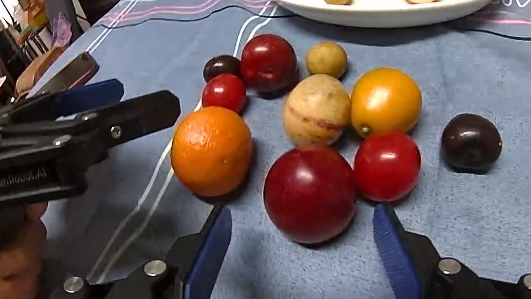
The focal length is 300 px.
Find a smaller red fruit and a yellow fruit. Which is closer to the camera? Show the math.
Smaller red fruit: pixel (224, 91), depth ≈ 18.3 cm
Yellow fruit: pixel (385, 97), depth ≈ 13.9 cm
Depths: 13.9 < 18.3
Answer: yellow fruit
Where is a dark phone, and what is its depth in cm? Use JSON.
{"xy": [83, 67], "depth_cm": 32.2}
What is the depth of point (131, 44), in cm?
32.8
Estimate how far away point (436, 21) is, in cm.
19.6
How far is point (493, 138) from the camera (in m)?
0.12
